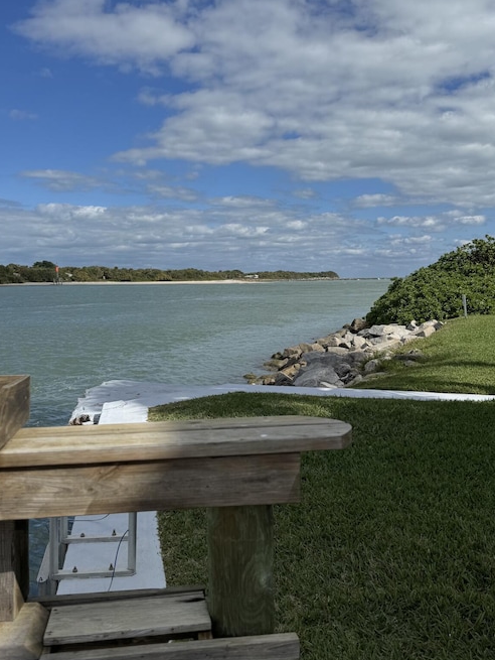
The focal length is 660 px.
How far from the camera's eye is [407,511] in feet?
15.7

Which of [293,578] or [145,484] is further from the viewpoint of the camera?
[293,578]

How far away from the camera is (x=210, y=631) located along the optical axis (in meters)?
1.92

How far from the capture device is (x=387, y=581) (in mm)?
3807

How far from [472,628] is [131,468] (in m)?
2.41

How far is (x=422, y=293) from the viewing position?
2273cm

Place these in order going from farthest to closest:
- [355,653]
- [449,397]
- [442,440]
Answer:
[449,397], [442,440], [355,653]

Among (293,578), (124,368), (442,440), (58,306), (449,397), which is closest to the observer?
(293,578)

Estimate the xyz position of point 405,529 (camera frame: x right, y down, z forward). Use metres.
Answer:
(1.06, 1.33, 4.49)

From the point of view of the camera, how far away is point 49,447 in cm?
172

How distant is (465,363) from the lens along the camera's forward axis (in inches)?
492

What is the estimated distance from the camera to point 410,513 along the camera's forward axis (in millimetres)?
4754

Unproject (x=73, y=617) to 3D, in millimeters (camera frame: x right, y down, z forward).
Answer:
(-498, 822, 1902)

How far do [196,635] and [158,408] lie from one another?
7.17 m

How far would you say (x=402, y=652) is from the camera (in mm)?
3175

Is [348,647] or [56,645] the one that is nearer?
[56,645]

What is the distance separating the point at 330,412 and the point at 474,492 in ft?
9.51

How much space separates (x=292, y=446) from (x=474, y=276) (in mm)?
24059

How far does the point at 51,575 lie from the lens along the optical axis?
10.7ft

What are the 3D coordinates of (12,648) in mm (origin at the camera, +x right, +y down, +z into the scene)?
(-602, 814, 1697)

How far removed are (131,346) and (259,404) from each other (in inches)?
683

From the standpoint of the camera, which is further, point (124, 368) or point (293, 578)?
point (124, 368)

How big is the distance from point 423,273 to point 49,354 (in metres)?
13.9
